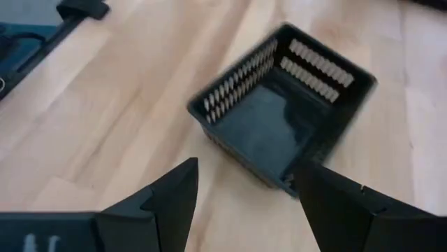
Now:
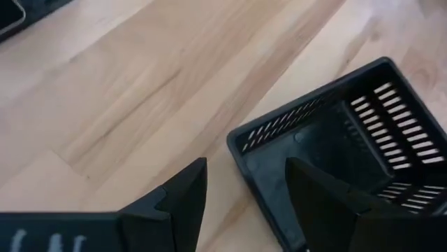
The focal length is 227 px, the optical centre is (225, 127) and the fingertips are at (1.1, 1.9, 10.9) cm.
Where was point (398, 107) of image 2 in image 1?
[310, 54]
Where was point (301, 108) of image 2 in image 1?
[238, 76]
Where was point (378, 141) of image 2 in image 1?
[312, 86]
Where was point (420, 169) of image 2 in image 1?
[345, 92]
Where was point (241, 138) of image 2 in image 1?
[198, 107]
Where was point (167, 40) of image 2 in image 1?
[123, 71]
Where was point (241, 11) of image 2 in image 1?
[175, 31]
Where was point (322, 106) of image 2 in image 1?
[257, 73]
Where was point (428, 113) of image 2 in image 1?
[331, 51]
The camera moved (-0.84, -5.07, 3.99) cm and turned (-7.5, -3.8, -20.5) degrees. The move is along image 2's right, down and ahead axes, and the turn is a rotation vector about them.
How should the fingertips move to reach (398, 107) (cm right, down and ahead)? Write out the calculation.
Match in image 1: (310, 54)
Lens distortion: small
Corrected for the turn = (310, 54) rotated by (7.5, 3.8, 20.5) degrees = (359, 58)
Disparity in y = 58 − 107 = -49 px
Pixels from centre = 58 − 127 = -69 px
Depth = (focal length × move down − pixels from centre × move ahead) ÷ disparity = (227 × (-5.07) − (-69) × 3.99) ÷ (-49) = (-1150.89 − (-275.31)) ÷ (-49) = -875.58 ÷ (-49) = 17.9 cm
Right of the camera ≈ 13.9 cm
Down from the camera ≈ -1.6 cm
From the fingertips = (right, down, depth) − fingertips = (13.9, -1.6, 17.9) − (1.1, 1.9, 10.9) = (12.8, -3.5, 7.0) cm
If I closed now, would that point be between the fingertips? no
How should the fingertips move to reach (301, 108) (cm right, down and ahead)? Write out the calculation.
Match in image 1: (238, 76)
Lens distortion: small
Corrected for the turn = (238, 76) rotated by (7.5, 3.8, 20.5) degrees = (277, 55)
Disparity in y = 55 − 108 = -53 px
Pixels from centre = 55 − 127 = -72 px
Depth = (focal length × move down − pixels from centre × move ahead) ÷ disparity = (227 × (-5.07) − (-72) × 3.99) ÷ (-53) = (-1150.89 − (-287.28)) ÷ (-53) = -863.61 ÷ (-53) = 16.3 cm
Right of the camera = (x − centre x) × depth ÷ focal length = (301 − 225) × 16.3 ÷ 227 = 5.5 cm
Down from the camera = (y − centre y) × depth ÷ focal length = (108 − 127) × 16.3 ÷ 227 = -1.4 cm
From the fingertips = (right, down, depth) − fingertips = (5.5, -1.4, 16.3) − (1.1, 1.9, 10.9) = (4.4, -3.3, 5.4) cm
If I closed now, would that point be between the fingertips? no
